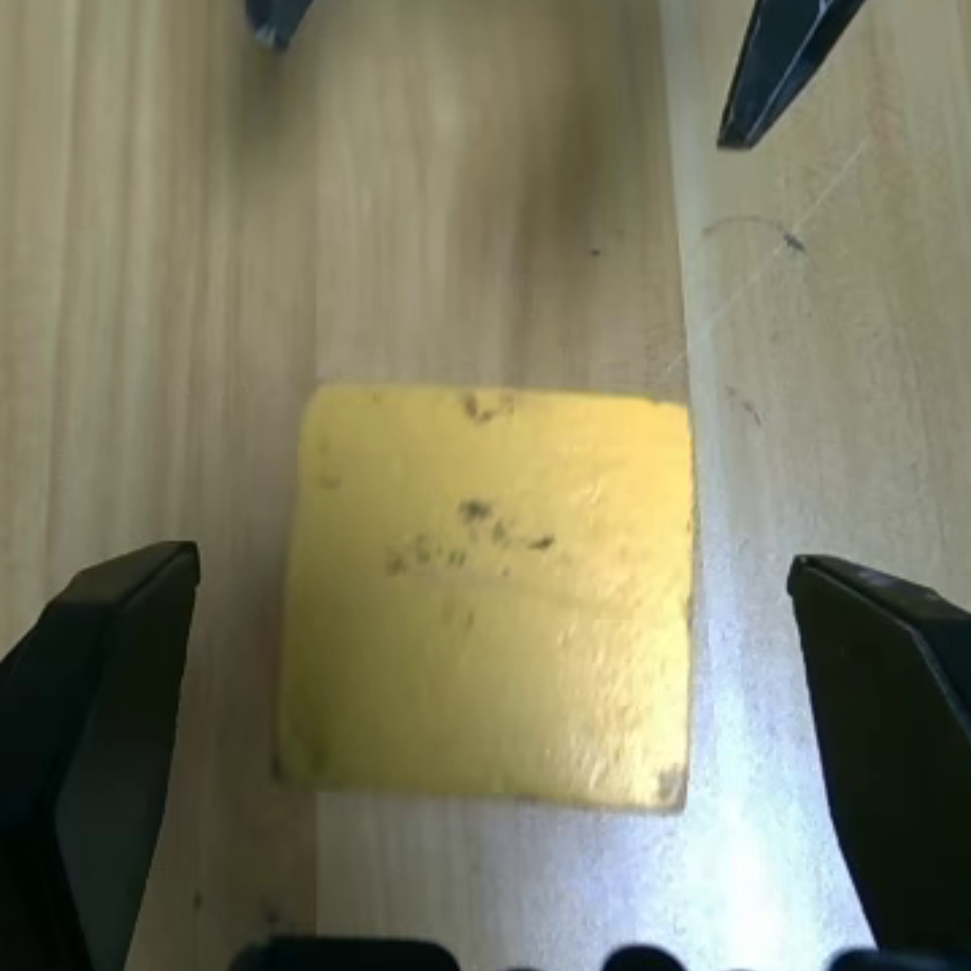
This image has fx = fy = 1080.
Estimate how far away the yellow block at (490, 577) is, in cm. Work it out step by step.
Physical size ~ 4.0 cm
Edges: (479, 796), (500, 388)
Apparent size = sqrt((500 - 479)**2 + (796 - 388)**2) = 409 px
Distance from the camera = focal length * physical size / apparent size = 1080 * 4.0 / 409 = 10.6 cm
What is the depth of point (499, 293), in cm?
23.8
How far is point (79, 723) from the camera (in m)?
0.085
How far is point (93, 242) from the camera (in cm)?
24.3
